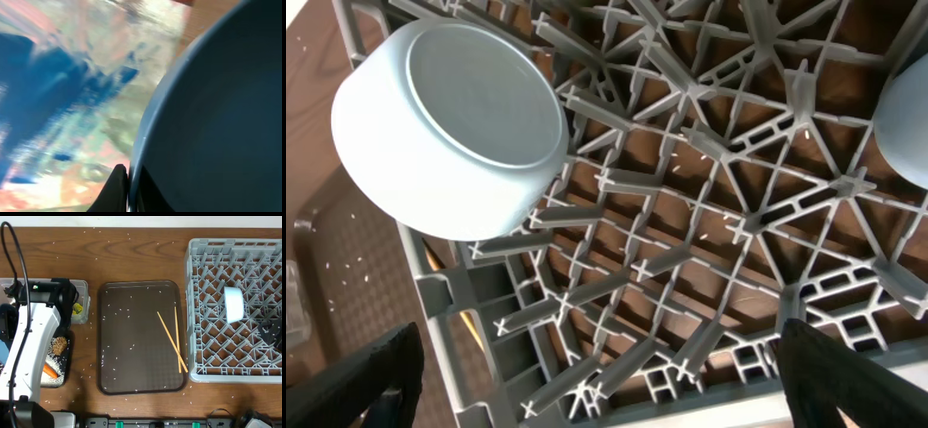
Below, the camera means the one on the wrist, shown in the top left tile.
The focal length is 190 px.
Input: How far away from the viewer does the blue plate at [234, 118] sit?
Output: 14.3 centimeters.
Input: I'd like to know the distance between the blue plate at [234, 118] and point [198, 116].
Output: 3.2 centimeters.
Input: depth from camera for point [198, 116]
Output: 13.2 centimeters.
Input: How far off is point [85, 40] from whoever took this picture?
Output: 45.8 centimeters.
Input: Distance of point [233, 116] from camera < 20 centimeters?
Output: Yep.
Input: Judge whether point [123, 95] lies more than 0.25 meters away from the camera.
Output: Yep.
